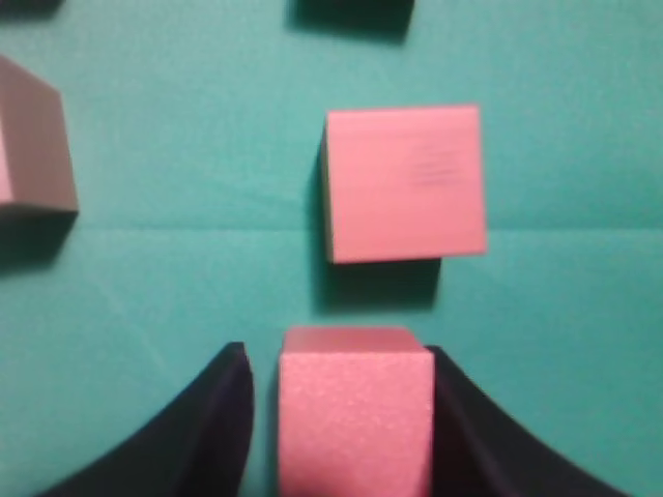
farther from camera: the spot at (99, 202) than the pink cube at (354, 415)? Answer: yes
Work out whether the spot at (367, 314) or the spot at (362, 239) is the more distant one. Answer: the spot at (367, 314)
What is the Euclidean distance between the spot at (247, 101) and the pink cube at (354, 415)? Answer: roughly 7.7cm
How far does the camera sit from the spot at (247, 101)? Answer: roughly 12.5cm
How far away from the viewer does the spot at (325, 274) sit? Answer: roughly 12.6cm
Let me know the depth of the spot at (177, 315). Answer: roughly 12.3cm
Looking at this photo, what's the depth of the spot at (582, 30)? Answer: roughly 13.4cm
